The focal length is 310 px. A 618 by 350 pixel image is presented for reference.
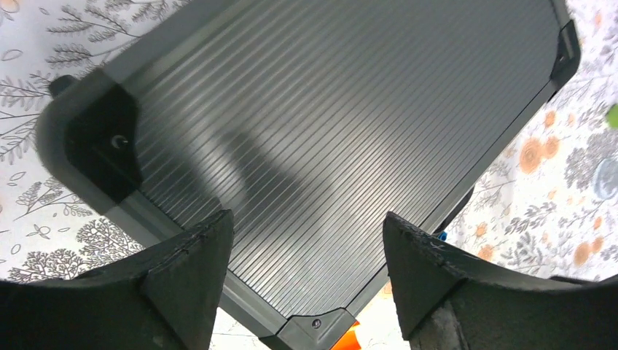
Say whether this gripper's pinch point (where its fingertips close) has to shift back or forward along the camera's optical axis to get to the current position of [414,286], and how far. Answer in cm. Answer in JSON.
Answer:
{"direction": "back", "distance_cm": 4.6}

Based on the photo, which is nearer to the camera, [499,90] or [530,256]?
[499,90]

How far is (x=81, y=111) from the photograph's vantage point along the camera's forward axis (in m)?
0.132

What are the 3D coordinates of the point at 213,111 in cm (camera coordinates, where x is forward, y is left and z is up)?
(15.3, 4.8, 3.2)

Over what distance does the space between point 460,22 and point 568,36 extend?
11.1cm

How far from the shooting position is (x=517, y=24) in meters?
0.221

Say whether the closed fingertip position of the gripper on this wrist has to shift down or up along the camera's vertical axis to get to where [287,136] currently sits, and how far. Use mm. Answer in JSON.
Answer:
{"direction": "up", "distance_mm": 41}

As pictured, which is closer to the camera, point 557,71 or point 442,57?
point 442,57

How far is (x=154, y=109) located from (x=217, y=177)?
4.3 centimetres

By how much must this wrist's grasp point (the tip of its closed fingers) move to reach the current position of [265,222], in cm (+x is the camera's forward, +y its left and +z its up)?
(2.3, 2.2, -0.5)

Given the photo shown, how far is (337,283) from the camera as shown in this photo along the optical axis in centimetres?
19.7

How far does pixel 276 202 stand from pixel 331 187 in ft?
0.113

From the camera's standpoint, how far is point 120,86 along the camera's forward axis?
0.136 m

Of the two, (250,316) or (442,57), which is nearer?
(250,316)

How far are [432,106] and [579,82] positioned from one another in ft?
1.181

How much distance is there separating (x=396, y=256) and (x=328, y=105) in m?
0.091

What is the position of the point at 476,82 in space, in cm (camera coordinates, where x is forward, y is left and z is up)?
(21.6, -11.6, 6.6)

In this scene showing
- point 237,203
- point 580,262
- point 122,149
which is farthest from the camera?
point 580,262

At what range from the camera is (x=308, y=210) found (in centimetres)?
18.1

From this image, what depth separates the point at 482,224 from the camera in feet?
1.268

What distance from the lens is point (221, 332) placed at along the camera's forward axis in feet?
0.909

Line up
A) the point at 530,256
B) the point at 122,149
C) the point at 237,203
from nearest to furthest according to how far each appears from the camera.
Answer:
the point at 122,149, the point at 237,203, the point at 530,256

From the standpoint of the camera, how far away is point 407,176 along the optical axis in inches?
8.06

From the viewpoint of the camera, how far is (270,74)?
0.527 feet

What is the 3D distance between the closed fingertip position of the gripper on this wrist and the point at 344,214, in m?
0.048

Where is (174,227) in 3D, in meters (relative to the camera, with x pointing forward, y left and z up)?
(0.154, 0.067, -0.024)

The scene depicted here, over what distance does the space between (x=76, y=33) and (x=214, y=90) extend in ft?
0.430
